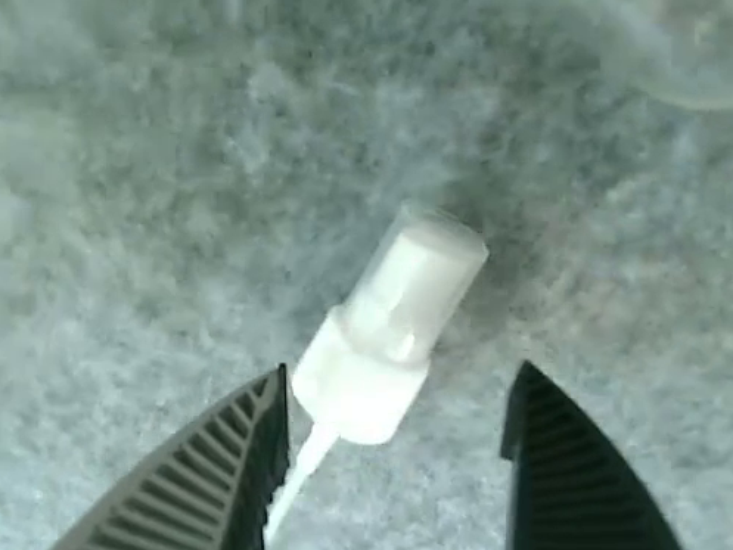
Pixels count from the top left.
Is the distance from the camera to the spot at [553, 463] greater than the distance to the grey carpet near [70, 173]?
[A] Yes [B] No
B
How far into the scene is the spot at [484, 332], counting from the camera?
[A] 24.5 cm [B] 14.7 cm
B
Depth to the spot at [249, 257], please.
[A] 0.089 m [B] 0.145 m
B
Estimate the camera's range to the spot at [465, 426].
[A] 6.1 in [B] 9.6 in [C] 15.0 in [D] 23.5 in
A
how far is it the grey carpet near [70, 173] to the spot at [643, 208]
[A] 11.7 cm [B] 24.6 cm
A
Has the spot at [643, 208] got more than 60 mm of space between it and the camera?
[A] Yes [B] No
A
